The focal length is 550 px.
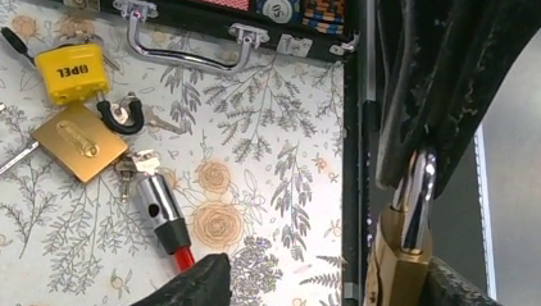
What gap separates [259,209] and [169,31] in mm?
182

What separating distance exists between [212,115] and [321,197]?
119 millimetres

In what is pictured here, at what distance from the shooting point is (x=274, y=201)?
1.551 ft

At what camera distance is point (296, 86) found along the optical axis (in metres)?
0.525

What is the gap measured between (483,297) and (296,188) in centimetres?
37.9

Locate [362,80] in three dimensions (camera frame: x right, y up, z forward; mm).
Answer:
(92, 72, 549)

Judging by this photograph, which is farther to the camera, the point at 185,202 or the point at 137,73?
the point at 137,73

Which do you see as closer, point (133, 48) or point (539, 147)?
point (133, 48)

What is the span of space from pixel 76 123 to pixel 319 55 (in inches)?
8.75

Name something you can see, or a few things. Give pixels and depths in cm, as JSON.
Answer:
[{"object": "brass padlock", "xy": [395, 287], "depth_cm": 12.0}]

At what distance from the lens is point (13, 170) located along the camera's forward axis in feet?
1.426

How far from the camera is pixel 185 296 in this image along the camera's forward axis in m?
0.110

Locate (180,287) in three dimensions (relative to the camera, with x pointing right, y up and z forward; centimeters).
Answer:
(-1.9, -2.9, 11.8)

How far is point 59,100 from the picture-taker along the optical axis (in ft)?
1.482

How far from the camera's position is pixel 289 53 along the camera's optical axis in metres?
0.518

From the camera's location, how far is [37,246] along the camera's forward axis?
0.415m

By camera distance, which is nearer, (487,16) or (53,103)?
(487,16)

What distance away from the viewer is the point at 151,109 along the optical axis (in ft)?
1.577
